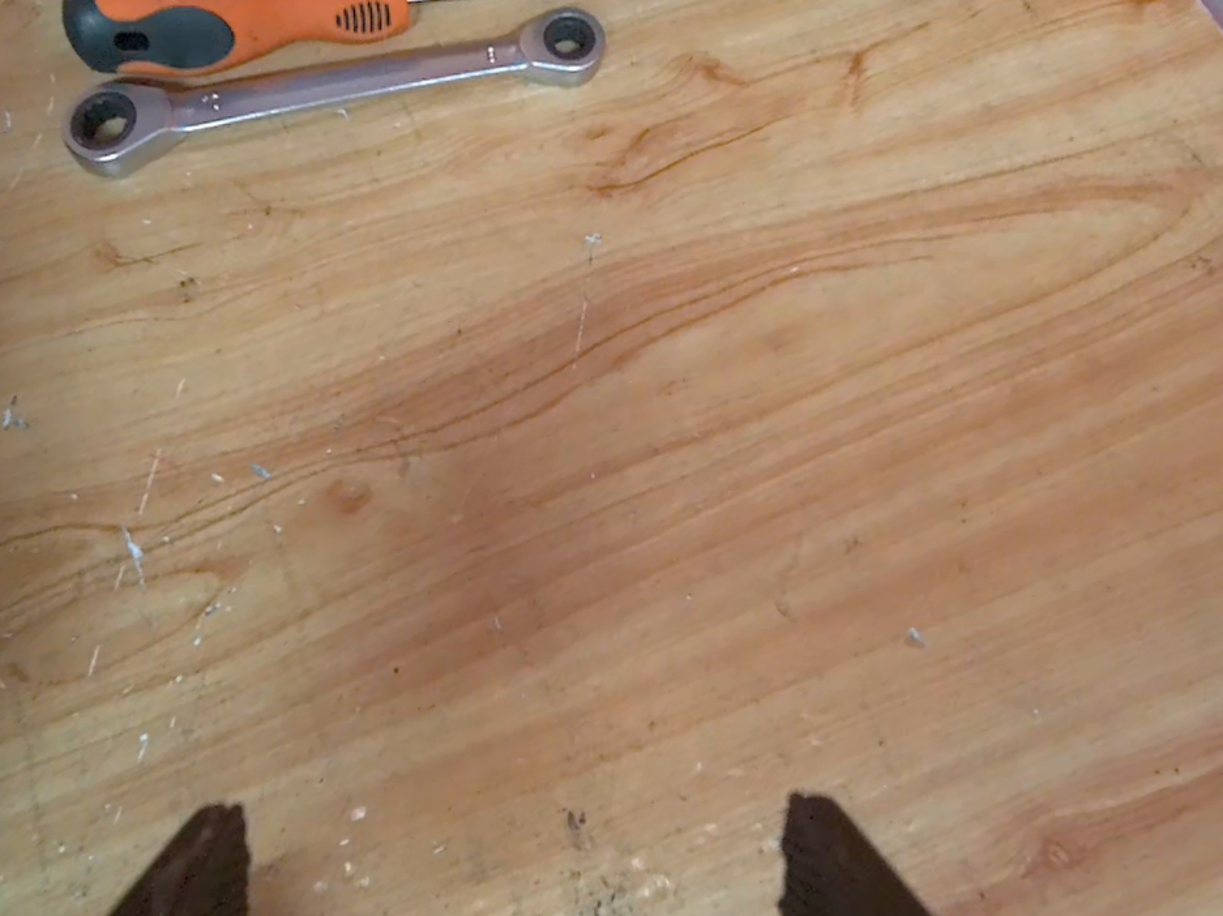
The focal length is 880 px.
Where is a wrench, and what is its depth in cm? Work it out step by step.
Pixel: (132, 123)
Edge pixels: (66, 139), (604, 31)
Apparent size = √((604 − 66)² + (139 − 31)²) = 549 px
Physical size ≈ 14.0 cm
Distance from the camera = focal length × physical size / apparent size = 880 × 14.0 / 549 = 22.4 cm
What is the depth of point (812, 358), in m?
0.21
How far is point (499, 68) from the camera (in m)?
0.23
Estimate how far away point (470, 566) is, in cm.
19.3
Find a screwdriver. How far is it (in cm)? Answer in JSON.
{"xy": [184, 20], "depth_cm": 21.5}
